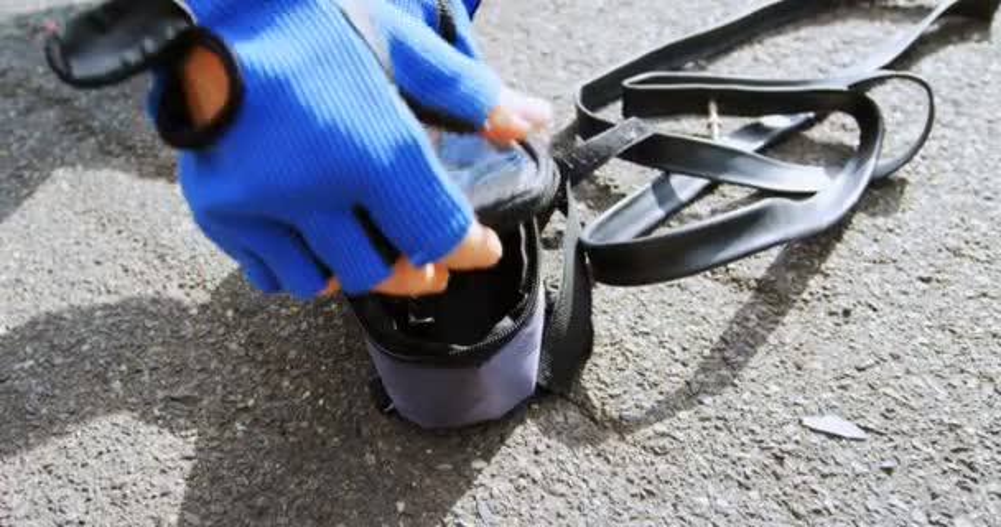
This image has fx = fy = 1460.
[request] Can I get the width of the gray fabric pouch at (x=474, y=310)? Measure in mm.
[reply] Probably around 105 millimeters.
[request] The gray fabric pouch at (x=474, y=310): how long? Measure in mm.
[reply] I'd guess 160 millimeters.
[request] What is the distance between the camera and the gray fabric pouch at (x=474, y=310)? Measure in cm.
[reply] 79.5 centimeters from the camera.
